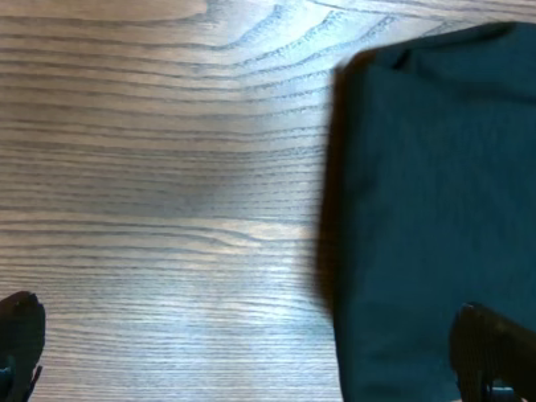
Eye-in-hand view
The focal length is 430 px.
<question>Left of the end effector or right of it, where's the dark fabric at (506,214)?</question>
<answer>right</answer>
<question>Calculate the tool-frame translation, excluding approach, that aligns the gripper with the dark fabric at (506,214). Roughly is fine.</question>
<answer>14 centimeters to the right, then 6 centimeters down</answer>
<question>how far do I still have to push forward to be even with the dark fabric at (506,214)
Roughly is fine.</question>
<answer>about 13 centimeters</answer>
